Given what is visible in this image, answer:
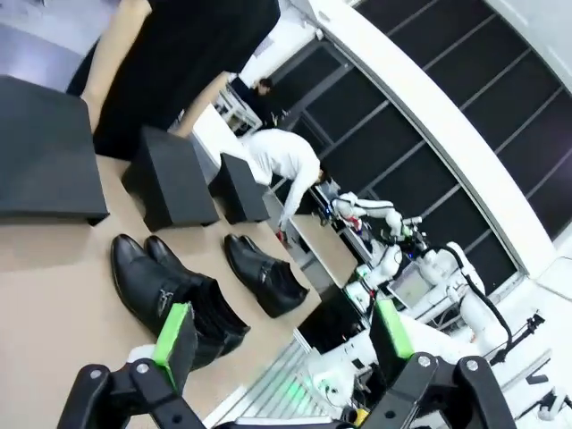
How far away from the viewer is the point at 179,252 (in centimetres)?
70.8

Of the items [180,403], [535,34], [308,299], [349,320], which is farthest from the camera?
[535,34]

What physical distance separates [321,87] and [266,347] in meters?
4.623

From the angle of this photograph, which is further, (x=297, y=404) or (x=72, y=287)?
(x=297, y=404)

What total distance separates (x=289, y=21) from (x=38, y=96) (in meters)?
5.030

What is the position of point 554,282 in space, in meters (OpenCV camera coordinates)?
(3.049, 0.720, 2.713)

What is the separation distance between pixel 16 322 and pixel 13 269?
3.15 inches

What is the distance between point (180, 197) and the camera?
0.719m

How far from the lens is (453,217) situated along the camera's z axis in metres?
4.088

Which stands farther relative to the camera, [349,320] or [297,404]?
[349,320]

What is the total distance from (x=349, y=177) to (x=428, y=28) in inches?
100.83

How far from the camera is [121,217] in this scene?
2.013ft

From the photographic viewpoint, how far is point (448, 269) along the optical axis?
3.809 feet

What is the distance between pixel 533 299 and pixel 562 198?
149.5cm

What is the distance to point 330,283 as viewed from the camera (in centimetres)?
212.7

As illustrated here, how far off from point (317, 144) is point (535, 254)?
3.513m

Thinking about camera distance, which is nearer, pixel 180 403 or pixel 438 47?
pixel 180 403

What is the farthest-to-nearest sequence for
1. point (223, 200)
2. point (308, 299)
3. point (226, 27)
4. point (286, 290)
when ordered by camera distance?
point (308, 299)
point (223, 200)
point (286, 290)
point (226, 27)

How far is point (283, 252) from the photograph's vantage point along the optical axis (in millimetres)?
1269

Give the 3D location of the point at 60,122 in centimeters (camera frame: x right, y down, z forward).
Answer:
(-38.3, -16.4, 44.0)

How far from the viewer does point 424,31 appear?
12.475ft

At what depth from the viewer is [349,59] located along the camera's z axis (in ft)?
14.732

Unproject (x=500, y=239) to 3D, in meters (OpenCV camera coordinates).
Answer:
(2.913, 0.279, 3.711)
